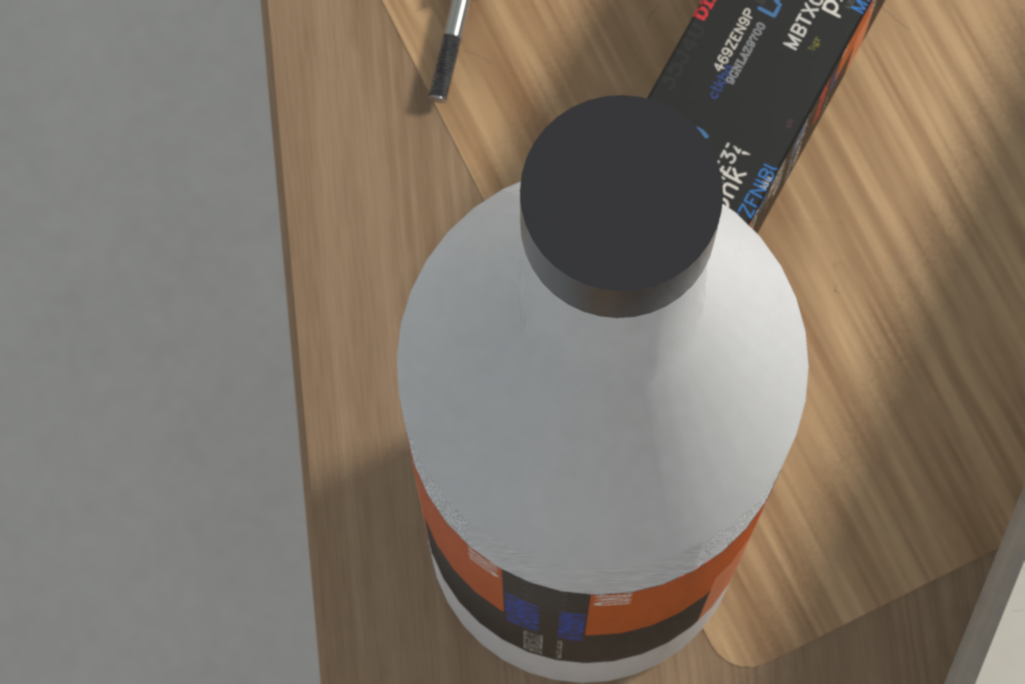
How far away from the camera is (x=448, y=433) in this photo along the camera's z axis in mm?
537

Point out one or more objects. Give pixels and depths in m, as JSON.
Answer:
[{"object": "bolt", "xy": [449, 50], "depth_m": 0.755}]

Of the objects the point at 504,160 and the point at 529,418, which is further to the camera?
the point at 504,160

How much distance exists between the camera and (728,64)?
712 mm

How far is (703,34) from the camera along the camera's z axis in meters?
0.714

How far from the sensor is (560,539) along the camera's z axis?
1.770 ft

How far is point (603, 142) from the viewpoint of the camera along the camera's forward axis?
44.3 cm

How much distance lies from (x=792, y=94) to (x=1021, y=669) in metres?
0.149

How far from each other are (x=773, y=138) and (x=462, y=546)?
162 mm

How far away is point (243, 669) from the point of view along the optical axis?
1588 millimetres

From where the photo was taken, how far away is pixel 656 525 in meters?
0.536

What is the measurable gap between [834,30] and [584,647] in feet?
0.536

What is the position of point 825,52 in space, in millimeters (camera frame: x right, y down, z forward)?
(74, -69, 713)

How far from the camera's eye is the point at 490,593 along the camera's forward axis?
0.627 m

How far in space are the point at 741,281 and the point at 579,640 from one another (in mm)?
146

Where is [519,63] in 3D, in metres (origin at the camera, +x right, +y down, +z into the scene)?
(0.002, -0.071, 0.762)

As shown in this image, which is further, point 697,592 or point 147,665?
point 147,665

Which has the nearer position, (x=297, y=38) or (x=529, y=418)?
(x=529, y=418)
